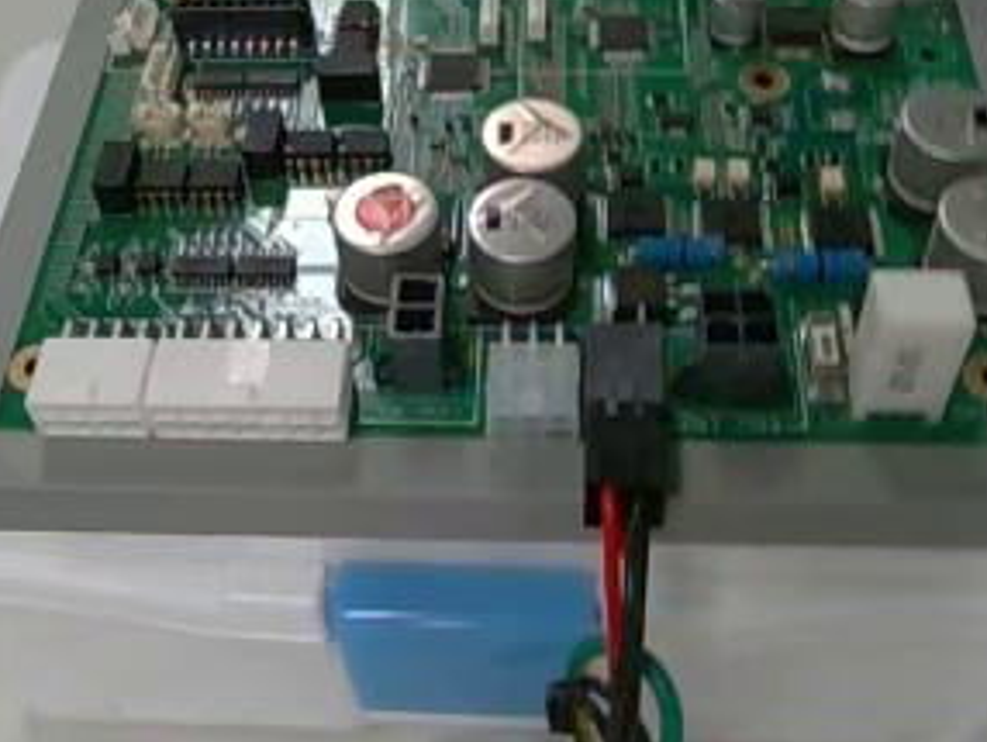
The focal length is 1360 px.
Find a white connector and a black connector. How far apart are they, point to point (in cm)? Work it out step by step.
White connector: at (188, 391), depth ≈ 21.1 cm
Black connector: at (626, 391), depth ≈ 20.2 cm
Difference across the image ≈ 6.7 cm
Depth difference = 21.1 - 20.2 = 0.9 cm
Total distance = √(difference across the image² + depth difference²) = √(6.7² + 0.9²) = 6.8 cm
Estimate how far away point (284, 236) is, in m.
0.243
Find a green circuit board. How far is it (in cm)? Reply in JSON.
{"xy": [609, 15], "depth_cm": 27.2}
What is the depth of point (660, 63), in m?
0.265
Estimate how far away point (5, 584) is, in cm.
26.2
